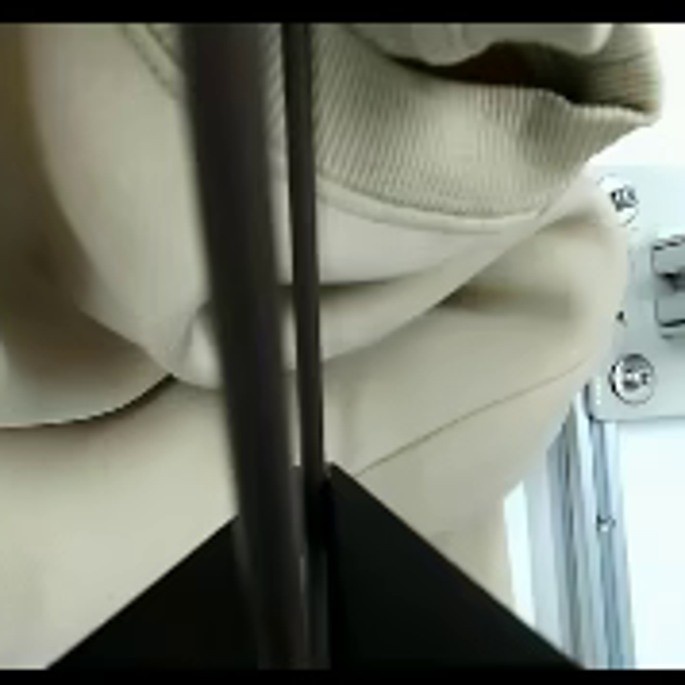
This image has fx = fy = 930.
A string stretched from point (644, 494) to point (606, 379) would measure 53 mm.
Relative to the camera, point (656, 294) sits at a depth of 375 mm.
Looking through the camera, point (606, 379) is about 366 mm away.
Point (644, 494) is at a depth of 379 mm.
In camera coordinates, point (621, 178) has a depth of 383 mm.
From the viewpoint of this photo, point (667, 236) is 385 mm away.
